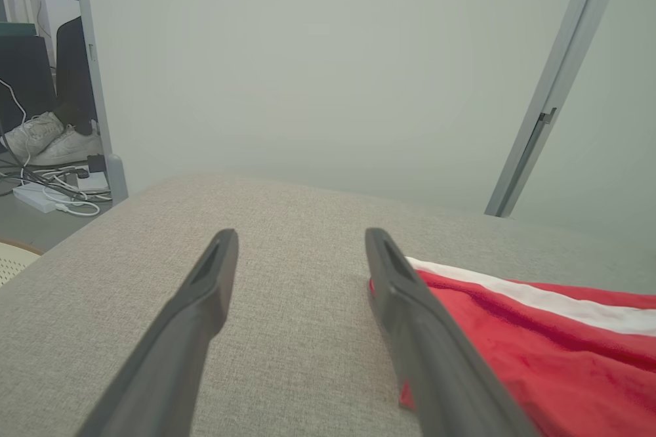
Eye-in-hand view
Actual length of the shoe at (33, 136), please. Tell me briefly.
Roughly 22.2 cm at its longest.
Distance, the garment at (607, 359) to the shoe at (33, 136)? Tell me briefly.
I'd say 174.6 cm.
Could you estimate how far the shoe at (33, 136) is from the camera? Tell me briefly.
Its depth is about 127.4 cm.
